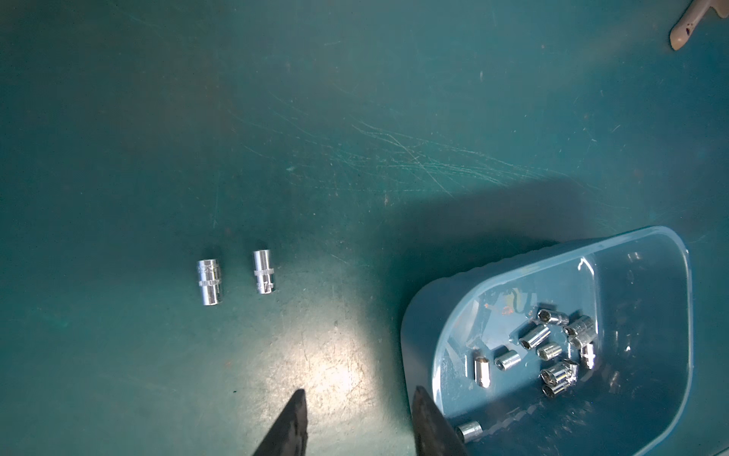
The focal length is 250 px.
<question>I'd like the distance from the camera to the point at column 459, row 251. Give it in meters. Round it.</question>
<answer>0.21</answer>
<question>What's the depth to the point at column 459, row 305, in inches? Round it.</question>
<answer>5</answer>
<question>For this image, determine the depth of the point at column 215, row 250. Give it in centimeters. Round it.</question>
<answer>15</answer>
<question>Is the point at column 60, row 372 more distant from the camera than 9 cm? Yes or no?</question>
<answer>yes</answer>
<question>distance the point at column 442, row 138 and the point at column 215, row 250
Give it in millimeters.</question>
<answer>177</answer>
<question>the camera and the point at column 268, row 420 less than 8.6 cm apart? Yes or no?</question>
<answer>no</answer>
